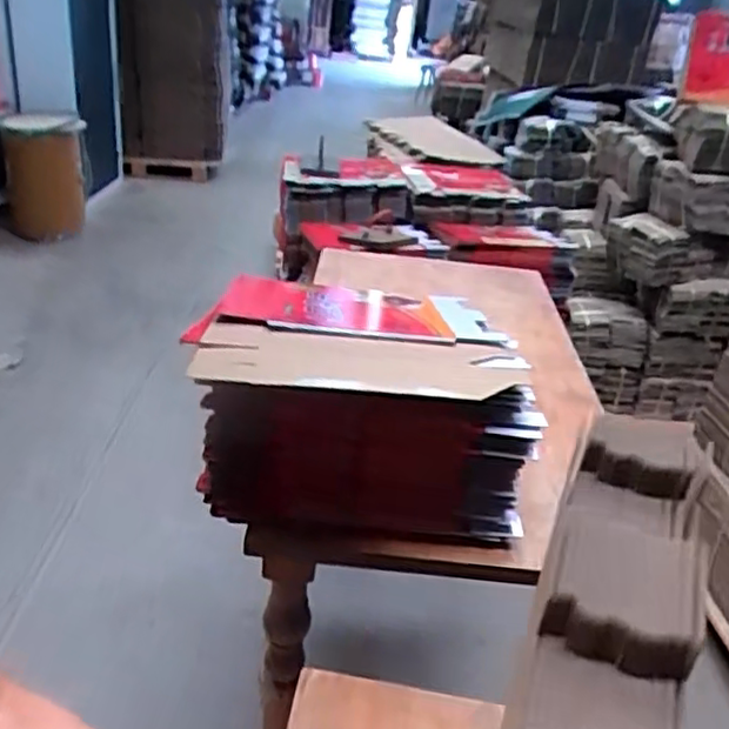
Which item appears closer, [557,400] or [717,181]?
[557,400]

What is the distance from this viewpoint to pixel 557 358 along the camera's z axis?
156.6 centimetres

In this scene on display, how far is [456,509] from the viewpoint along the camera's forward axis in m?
1.046

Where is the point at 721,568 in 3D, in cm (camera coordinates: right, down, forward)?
(89.7, 51.3, 192.4)

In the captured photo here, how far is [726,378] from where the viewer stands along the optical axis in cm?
206.1

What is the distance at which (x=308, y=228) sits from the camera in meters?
2.647

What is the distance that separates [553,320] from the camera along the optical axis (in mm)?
1910

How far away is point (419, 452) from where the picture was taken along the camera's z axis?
1013 mm

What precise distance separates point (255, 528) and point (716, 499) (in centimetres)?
141.1

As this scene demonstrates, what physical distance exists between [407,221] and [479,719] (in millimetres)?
2137

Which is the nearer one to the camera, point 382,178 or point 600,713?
point 600,713

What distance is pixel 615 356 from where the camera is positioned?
2824 millimetres

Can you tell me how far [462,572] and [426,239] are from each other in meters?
1.766

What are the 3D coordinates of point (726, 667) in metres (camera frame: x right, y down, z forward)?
(0.926, 0.776, 1.960)

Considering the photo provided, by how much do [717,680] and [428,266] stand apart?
1.309 m

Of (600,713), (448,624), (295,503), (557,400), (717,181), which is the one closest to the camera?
(600,713)

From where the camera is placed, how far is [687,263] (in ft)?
8.876

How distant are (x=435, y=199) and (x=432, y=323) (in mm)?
1782

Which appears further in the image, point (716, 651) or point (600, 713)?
point (716, 651)

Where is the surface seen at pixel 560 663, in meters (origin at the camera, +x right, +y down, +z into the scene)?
(0.095, 0.146, 0.373)

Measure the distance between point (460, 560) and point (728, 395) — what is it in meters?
1.252

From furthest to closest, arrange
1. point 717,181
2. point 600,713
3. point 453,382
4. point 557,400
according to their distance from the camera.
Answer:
point 717,181 > point 557,400 > point 453,382 > point 600,713

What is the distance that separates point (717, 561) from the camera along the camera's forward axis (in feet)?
6.287
